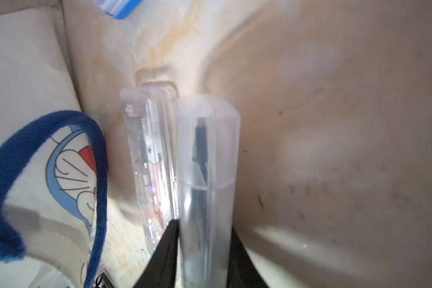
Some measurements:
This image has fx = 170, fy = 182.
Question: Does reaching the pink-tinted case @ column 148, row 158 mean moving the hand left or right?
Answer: Left.

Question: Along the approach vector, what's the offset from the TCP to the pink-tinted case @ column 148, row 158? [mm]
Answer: Roughly 39 mm.

